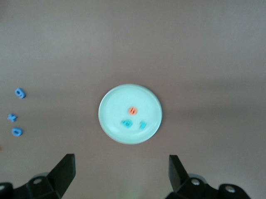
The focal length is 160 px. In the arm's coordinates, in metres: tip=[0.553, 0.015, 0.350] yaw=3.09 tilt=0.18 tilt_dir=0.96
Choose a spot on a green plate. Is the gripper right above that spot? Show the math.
Green plate: pixel (110, 124)
Going straight down, the gripper lands at: (140, 89)
Gap right in the image ≈ -0.098 m
Gap up in the image ≈ -0.120 m
Image right, in the arm's axes = (cos(yaw), sin(yaw)) = (cos(3.09), sin(3.09)) = (-0.999, 0.052)
Image up, in the arm's axes = (-sin(yaw), cos(yaw)) = (-0.052, -0.999)
Move = gap right × image right + gap up × image up = -0.098 × (-0.999, 0.052) + (-0.120) × (-0.052, -0.999) = (0.104, 0.115) m
New position = tip + move = (0.553, 0.015) + (0.104, 0.115) = (0.657, 0.130) m
Length of the move = √(0.104² + 0.115²) = 0.155 m
Lined up (within 0.02 m)? 0.155 ≥ 0.02, so no
